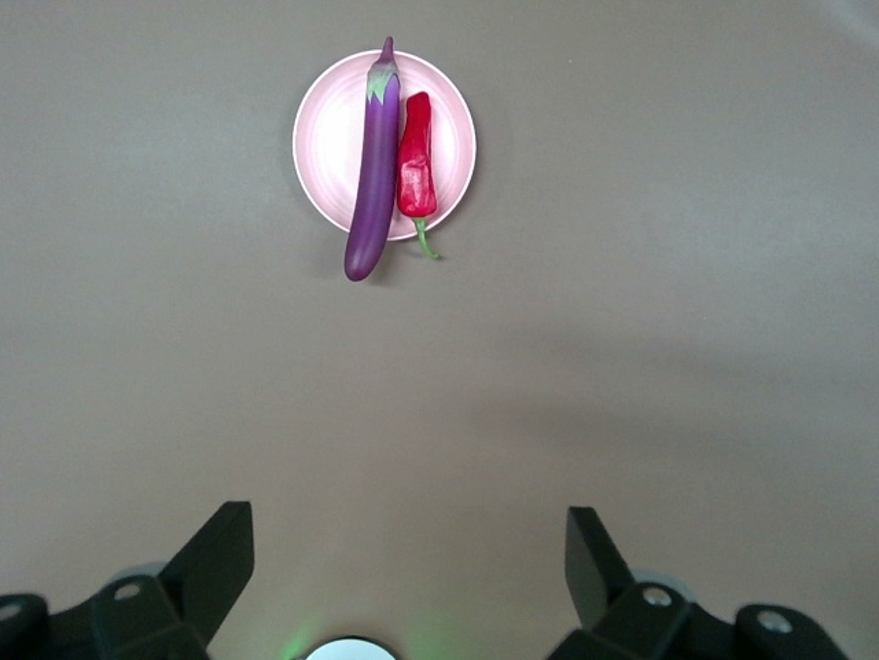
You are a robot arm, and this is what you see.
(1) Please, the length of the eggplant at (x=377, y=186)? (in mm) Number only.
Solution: 247
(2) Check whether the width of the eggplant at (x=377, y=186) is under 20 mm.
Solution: Nope.
